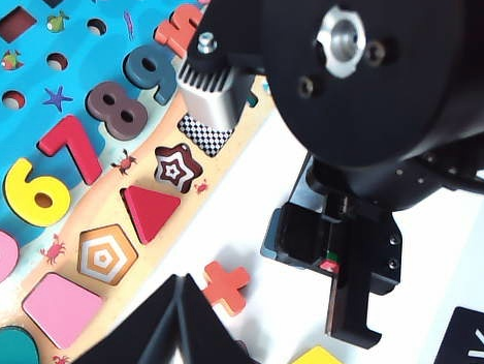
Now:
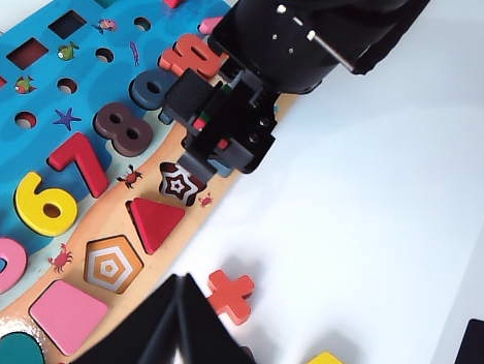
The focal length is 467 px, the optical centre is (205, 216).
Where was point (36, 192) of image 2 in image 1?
[27, 181]
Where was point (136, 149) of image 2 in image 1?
[131, 132]
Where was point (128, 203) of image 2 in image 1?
[122, 190]
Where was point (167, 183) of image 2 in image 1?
[162, 168]
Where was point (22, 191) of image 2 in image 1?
[12, 180]
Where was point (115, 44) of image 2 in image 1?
[107, 15]
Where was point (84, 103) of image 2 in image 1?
[75, 82]
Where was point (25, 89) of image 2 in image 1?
[12, 65]
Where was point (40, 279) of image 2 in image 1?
[33, 272]
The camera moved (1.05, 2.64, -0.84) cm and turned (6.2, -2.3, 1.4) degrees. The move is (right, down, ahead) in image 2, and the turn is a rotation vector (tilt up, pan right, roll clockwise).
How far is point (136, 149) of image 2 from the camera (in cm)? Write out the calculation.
Match in image 1: (131, 132)
Lens distortion: small
Without the rotation = (131, 132) rotated by (-6.2, 2.3, -1.4) degrees = (150, 185)
Disparity in y = 185 - 149 = 36 px
Pixels from centre = 185 - 216 = -31 px
Depth = (focal length · move down - pixels from centre · move ahead) / disparity = (467 · 2.64 - (-31) · (-0.84)) / 36 = (1232.88 - 26.04) / 36 = 1206.84 / 36 = 33.5 cm
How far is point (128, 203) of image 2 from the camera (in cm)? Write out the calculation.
Match in image 1: (122, 190)
Lens distortion: small
Without the rotation = (122, 190) rotated by (-6.2, 2.3, -1.4) degrees = (141, 242)
Disparity in y = 242 - 203 = 39 px
Pixels from centre = 242 - 216 = 26 px
Depth = (focal length · move down - pixels from centre · move ahead) / disparity = (467 · 2.64 - 26 · (-0.84)) / 39 = (1232.88 - (-21.84)) / 39 = 1254.72 / 39 = 32.2 cm
